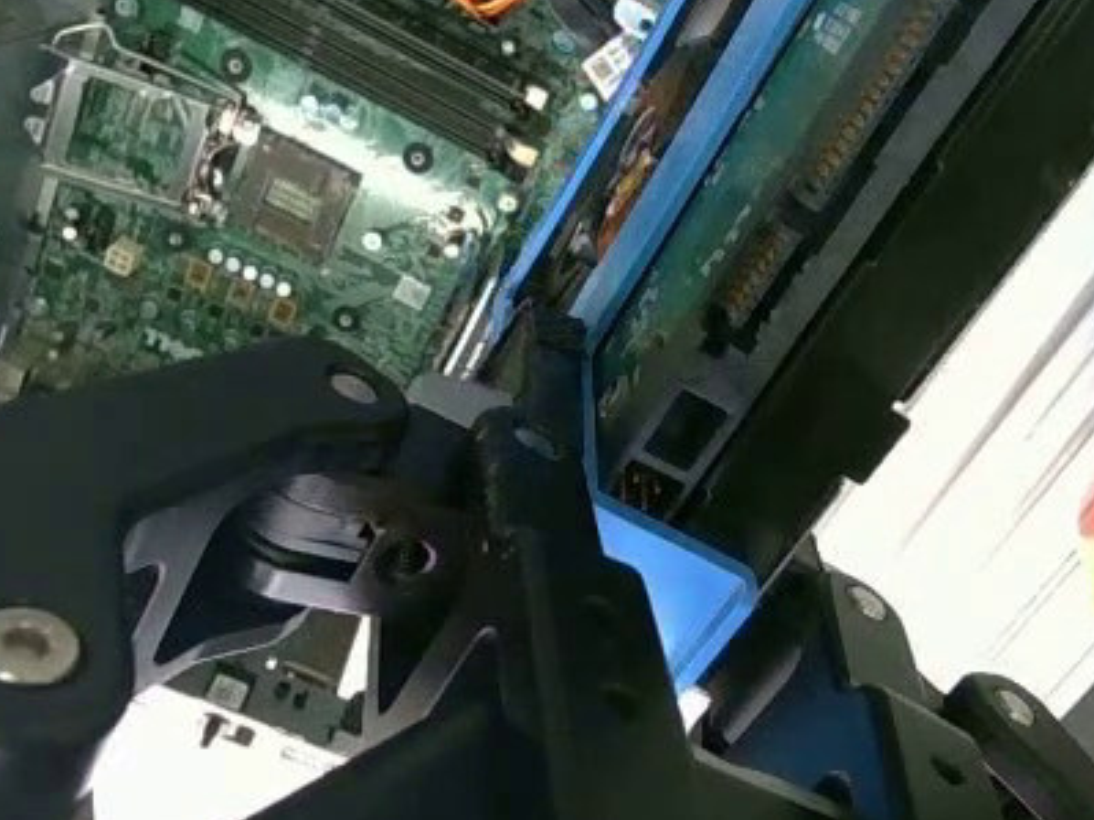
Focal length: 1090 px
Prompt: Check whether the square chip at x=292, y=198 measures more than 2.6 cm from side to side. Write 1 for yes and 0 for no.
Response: 1

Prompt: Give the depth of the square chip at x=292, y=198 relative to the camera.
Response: Looks like 0.429 m.

